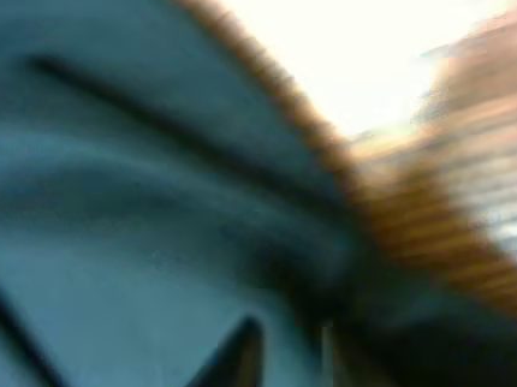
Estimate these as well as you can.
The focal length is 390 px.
Tell me the distance from the viewpoint to the dark cloth at pixel (132, 220).
[A] 5.9 inches [B] 3.9 inches [C] 2.6 inches
=> [A]
In order to align with the dark cloth at pixel (132, 220), should the arm translate left or right?
[A] left [B] right
=> [A]
